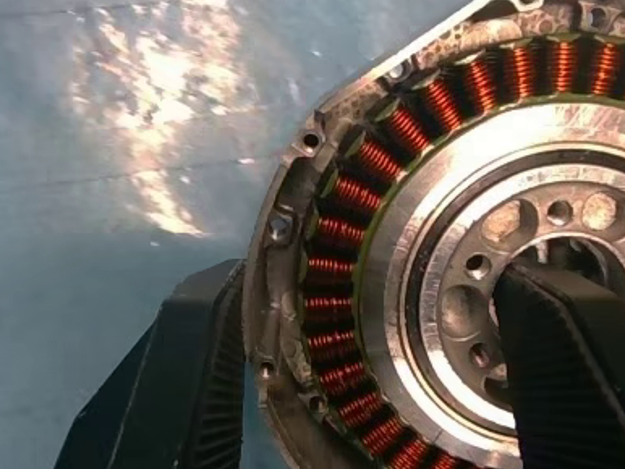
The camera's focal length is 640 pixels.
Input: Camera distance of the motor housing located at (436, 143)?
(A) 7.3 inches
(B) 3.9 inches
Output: B
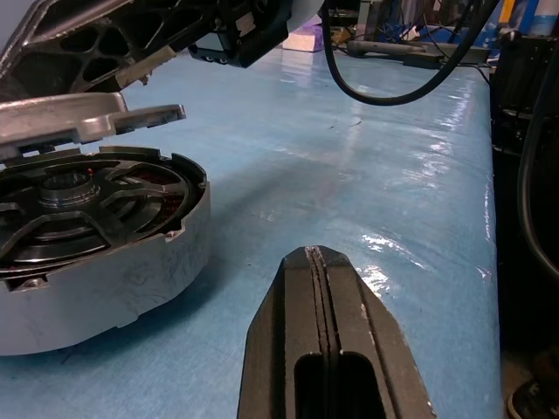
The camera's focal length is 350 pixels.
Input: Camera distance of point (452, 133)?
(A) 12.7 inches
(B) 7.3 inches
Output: A
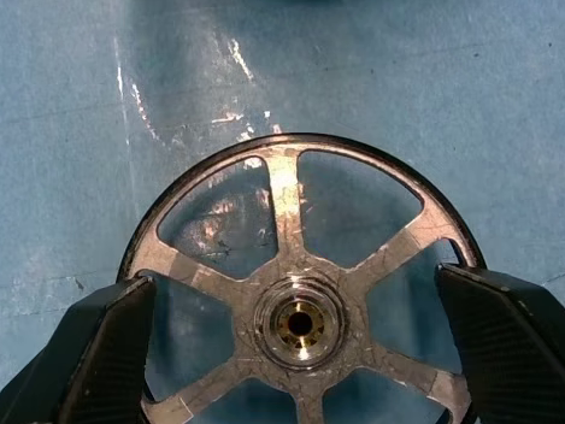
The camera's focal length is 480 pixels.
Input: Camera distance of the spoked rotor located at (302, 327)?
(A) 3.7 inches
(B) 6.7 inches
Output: A
